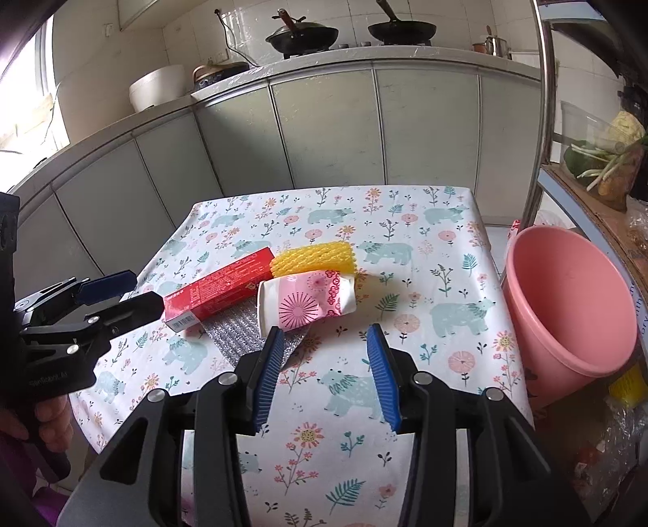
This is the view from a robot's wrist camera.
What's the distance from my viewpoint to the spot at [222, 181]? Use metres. 1.090 meters or so.
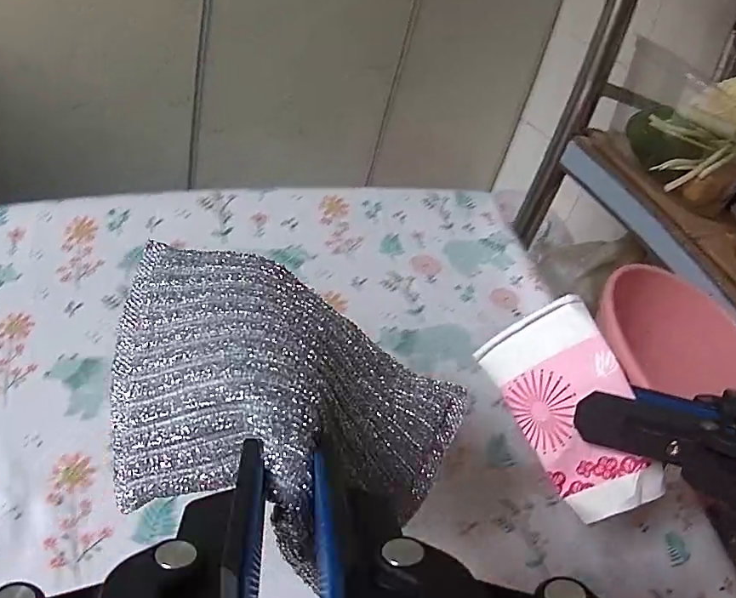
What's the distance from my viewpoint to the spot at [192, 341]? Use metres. 0.137 meters or so.
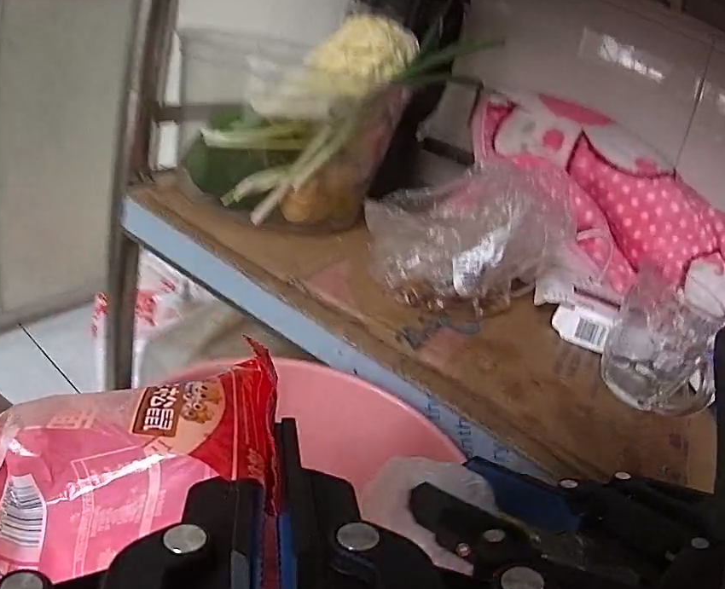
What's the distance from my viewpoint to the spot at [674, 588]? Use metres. 0.117 meters or so.
